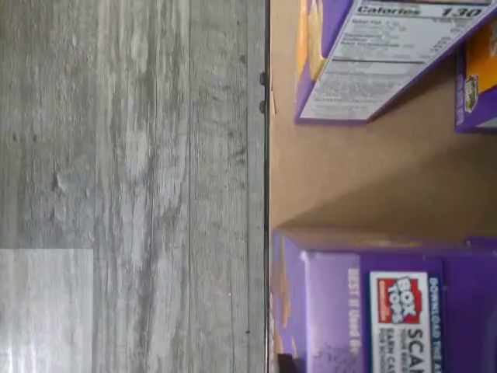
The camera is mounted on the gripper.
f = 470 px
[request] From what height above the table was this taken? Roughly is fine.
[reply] 31cm
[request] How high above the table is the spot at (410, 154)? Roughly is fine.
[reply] 0cm
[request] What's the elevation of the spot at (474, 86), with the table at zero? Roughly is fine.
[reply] 3cm
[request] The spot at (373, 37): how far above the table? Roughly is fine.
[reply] 15cm
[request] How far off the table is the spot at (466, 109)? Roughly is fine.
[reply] 2cm
